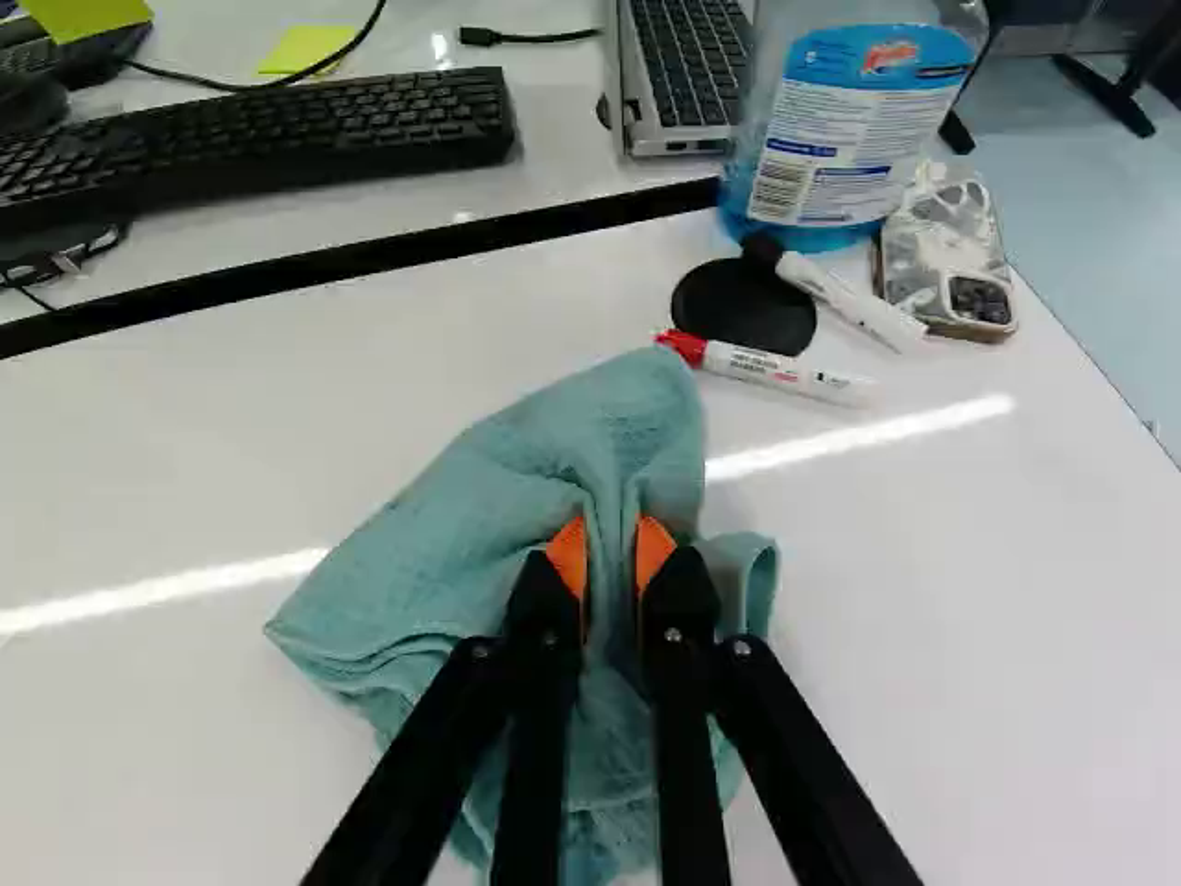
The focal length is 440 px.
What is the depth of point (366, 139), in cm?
30.4
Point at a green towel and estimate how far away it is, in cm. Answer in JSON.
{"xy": [604, 443], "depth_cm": 18.0}
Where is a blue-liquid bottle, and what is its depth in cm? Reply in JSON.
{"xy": [855, 78], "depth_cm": 20.3}
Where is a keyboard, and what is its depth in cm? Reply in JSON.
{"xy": [345, 130], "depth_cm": 31.0}
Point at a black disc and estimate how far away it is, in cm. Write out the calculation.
Location: (727, 299)
Edge pixels: (676, 288), (816, 318)
Span in the image = sqrt((816 - 676)^2 + (318 - 288)^2) = 143 px
Real span ≈ 8.8 cm
Depth = focal length * real span / span in the image = 440 * 8.8 / 143 = 27.1 cm
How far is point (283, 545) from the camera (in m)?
0.215
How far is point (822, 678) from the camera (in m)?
0.188
